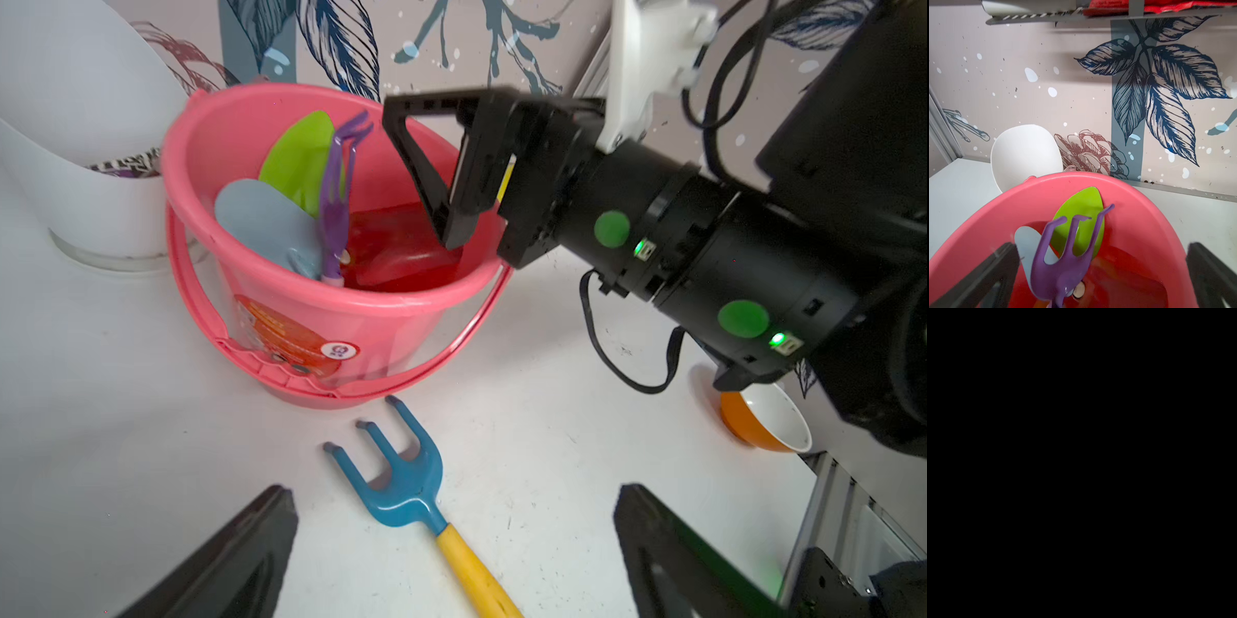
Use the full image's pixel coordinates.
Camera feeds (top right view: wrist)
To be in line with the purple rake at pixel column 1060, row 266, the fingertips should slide 4 cm left.
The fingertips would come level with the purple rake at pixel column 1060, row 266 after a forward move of 5 cm.
